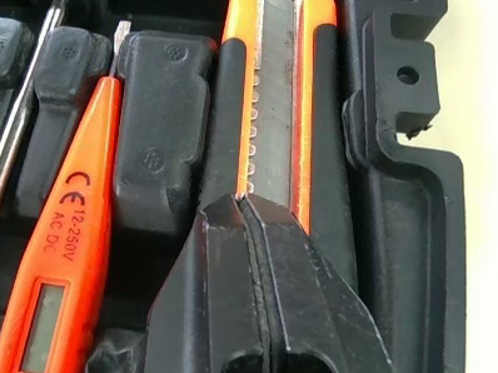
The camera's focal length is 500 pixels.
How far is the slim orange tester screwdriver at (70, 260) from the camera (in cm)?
9.9
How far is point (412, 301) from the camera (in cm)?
9.2
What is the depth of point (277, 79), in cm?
11.5
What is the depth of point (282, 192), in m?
0.106
